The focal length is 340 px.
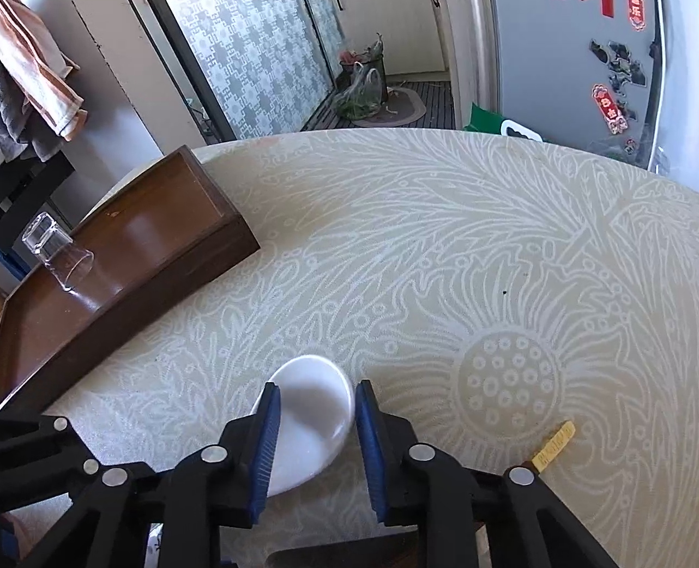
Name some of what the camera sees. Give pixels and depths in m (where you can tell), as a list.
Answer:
- tray [144, 241]: 0.225 m
- upturned clear glass [56, 255]

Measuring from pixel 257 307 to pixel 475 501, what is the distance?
0.139 meters

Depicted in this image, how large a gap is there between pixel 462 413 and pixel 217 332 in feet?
0.413

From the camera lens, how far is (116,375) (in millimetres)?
162

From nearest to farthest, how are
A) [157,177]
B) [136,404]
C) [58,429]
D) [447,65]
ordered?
[58,429]
[136,404]
[157,177]
[447,65]

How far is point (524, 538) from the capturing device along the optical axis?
0.046 meters

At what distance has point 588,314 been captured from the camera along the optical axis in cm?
12.7

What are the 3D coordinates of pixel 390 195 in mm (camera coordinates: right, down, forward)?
(26, -55, 202)

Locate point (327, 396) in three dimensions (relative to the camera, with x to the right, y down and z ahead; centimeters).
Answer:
(-0.7, 3.8, 10.9)

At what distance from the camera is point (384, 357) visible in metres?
0.138

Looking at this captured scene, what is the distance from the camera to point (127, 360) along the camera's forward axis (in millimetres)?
167

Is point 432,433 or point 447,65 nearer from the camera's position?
point 432,433

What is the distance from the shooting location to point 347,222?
0.195m

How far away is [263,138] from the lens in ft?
0.993

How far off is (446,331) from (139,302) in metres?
0.169

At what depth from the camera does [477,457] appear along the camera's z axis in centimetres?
10.4

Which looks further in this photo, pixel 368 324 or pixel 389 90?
pixel 389 90

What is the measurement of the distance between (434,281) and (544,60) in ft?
2.072
